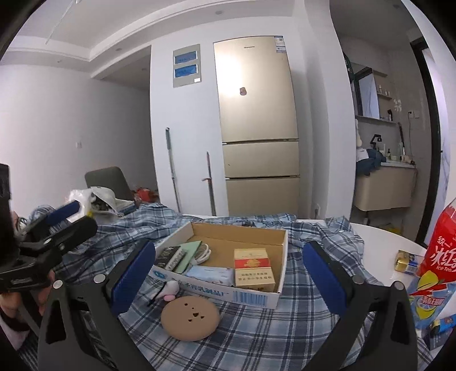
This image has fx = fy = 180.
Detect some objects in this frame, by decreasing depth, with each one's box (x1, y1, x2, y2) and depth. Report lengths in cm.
gold refrigerator: [214, 36, 300, 216]; 111.9 cm
cardboard box tray: [149, 222, 288, 309]; 41.3 cm
green notebook: [174, 241, 202, 274]; 33.7 cm
white cable: [191, 243, 211, 265]; 33.6 cm
tissue packet: [185, 265, 234, 286]; 25.2 cm
cigarette box: [234, 248, 275, 292]; 24.1 cm
brown round coaster: [161, 296, 220, 341]; 18.6 cm

